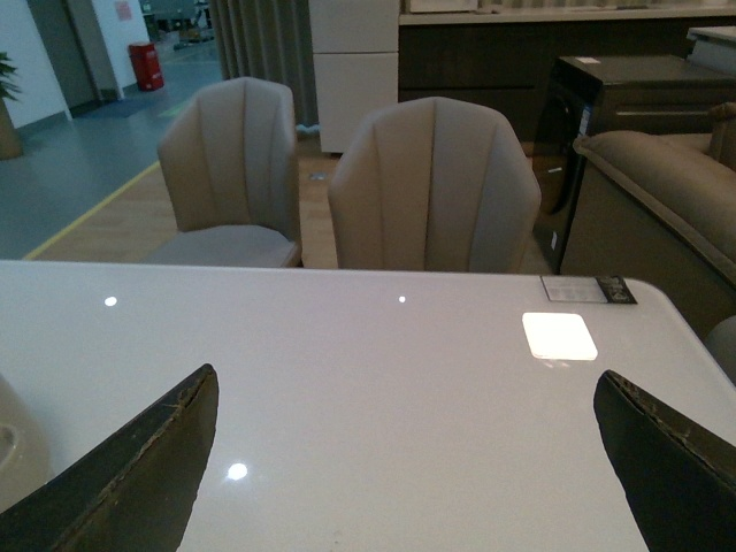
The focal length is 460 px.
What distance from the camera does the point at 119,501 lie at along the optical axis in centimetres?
6.6

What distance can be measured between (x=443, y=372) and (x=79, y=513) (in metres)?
0.580

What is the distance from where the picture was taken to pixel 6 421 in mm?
393

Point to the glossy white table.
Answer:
(380, 380)

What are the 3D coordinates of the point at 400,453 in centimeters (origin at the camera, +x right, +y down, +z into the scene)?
(3.6, 18.9, 50.1)

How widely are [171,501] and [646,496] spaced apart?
0.086 meters

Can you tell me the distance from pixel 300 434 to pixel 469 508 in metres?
0.199

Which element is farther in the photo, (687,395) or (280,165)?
(280,165)

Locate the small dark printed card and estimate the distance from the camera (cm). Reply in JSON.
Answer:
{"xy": [588, 290], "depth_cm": 77.9}

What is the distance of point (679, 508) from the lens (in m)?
0.076

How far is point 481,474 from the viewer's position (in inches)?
18.85

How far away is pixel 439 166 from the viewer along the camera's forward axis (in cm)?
99.9

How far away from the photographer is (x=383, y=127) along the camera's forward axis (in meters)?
0.976

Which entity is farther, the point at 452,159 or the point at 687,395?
the point at 452,159

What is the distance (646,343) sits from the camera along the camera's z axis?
65.6 cm

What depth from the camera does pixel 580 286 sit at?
0.788 meters

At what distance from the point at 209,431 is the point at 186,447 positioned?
0.036 feet

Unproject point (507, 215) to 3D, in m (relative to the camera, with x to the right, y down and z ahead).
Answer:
(0.288, -0.136, 0.945)

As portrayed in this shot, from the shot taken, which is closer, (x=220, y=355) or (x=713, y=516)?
(x=713, y=516)
